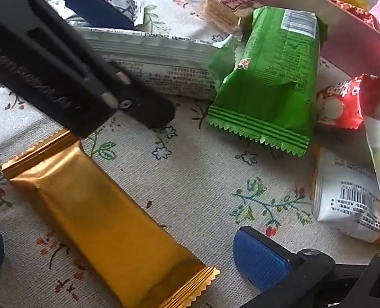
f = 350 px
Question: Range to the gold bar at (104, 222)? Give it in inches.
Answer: 5.6

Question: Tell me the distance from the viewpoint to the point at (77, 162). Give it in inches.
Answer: 6.3

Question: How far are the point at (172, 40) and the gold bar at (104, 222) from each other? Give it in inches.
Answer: 4.2

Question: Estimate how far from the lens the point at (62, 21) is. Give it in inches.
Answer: 4.8

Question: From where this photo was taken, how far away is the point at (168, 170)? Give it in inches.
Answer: 6.9

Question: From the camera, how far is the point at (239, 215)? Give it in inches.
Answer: 6.5

